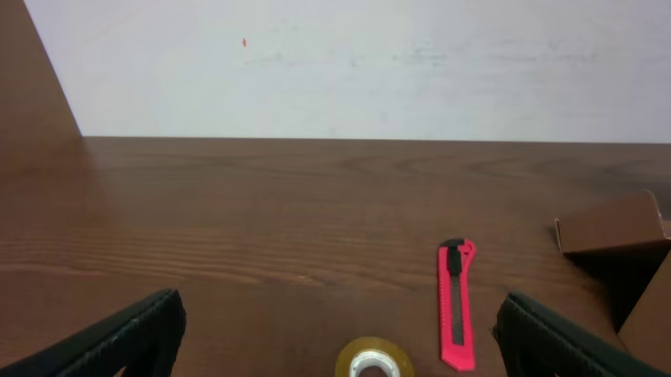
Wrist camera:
the box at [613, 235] left or right of hand	Right
measured depth of the box	27.7 cm
